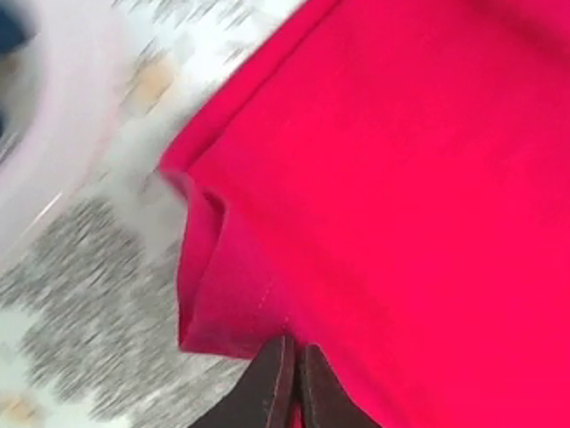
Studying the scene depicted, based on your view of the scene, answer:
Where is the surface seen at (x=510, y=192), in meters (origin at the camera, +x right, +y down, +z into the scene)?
(0.076, -0.007, 0.229)

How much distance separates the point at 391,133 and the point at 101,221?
10.3 cm

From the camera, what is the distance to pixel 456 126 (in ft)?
0.737

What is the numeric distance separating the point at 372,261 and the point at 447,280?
0.090 ft

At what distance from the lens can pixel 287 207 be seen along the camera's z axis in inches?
8.77

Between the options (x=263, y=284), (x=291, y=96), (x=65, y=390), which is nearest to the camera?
(x=263, y=284)

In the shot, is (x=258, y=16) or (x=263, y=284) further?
(x=258, y=16)

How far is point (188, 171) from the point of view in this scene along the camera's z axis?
22.0 cm

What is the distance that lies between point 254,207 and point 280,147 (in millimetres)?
21

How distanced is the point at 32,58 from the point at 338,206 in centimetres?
10.9

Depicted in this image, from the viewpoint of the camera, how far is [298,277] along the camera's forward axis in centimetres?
22.1

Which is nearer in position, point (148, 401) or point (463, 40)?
point (463, 40)

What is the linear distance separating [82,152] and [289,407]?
0.059m

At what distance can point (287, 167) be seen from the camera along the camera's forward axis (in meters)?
0.222

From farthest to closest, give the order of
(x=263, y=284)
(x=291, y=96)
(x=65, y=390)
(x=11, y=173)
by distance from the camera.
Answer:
(x=65, y=390), (x=291, y=96), (x=263, y=284), (x=11, y=173)

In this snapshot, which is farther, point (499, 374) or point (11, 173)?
point (499, 374)

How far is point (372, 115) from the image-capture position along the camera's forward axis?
8.77 inches

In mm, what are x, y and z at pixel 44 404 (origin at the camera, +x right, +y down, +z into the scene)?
(-89, 70, 249)

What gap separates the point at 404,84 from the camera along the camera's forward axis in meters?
0.223

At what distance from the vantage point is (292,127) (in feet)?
0.727

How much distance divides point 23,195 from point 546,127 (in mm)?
170

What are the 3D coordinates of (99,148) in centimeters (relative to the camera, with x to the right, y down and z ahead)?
(-6.2, -2.1, 23.2)

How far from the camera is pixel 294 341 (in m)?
0.152
